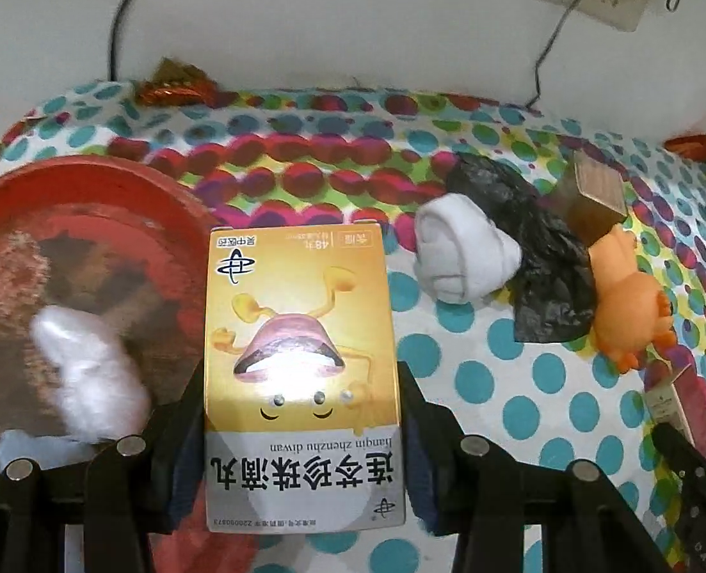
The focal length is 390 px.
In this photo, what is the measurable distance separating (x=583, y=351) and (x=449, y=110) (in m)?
0.216

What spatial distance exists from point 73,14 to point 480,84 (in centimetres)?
36.0

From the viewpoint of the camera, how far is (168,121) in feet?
0.895

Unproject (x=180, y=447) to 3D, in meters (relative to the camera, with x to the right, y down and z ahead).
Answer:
(-0.035, 0.035, 0.073)

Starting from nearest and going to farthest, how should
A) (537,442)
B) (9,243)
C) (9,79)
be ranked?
(537,442) < (9,243) < (9,79)

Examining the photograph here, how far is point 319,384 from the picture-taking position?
3.83 inches

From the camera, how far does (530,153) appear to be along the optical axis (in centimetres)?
29.2

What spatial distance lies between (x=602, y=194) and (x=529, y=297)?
0.090 m

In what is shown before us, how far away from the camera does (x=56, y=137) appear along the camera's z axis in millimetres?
230

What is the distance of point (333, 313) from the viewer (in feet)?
0.342

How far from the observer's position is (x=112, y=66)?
10.35 inches

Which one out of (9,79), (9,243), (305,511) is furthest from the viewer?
(9,79)

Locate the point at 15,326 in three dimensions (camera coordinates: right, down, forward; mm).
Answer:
(-214, 29, 183)

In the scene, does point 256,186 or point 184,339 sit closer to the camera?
point 184,339

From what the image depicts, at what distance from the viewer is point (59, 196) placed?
0.722 ft

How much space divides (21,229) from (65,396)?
16.4 centimetres

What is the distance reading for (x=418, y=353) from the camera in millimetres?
206

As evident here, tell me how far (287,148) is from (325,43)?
99mm

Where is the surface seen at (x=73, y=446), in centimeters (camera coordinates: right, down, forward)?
(-12.8, 7.8, 14.0)

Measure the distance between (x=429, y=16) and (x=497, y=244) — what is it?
0.639 ft

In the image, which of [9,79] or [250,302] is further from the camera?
[9,79]

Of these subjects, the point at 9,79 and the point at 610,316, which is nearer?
the point at 610,316

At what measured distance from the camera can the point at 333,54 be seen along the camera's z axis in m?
0.282
